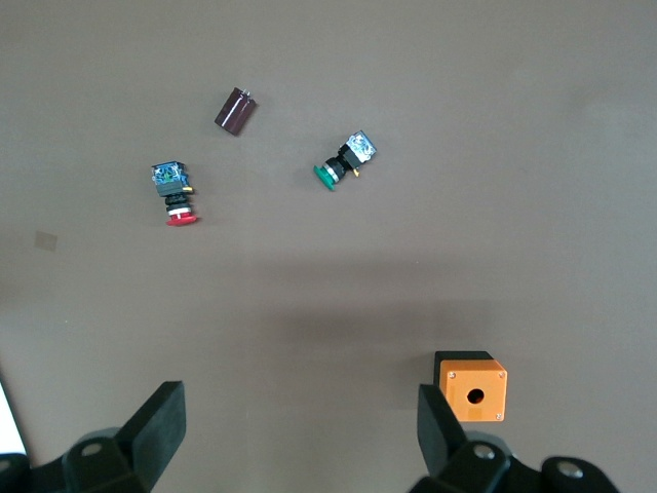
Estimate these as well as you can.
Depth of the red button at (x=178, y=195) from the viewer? Depth: 20.1 inches.
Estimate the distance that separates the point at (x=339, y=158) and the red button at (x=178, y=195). Close to 8.4 inches.
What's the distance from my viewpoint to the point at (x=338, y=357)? Close to 22.3 inches.
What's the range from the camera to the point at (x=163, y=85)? 20.0 inches from the camera.
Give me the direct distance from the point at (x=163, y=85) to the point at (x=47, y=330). Around 15.0 inches.
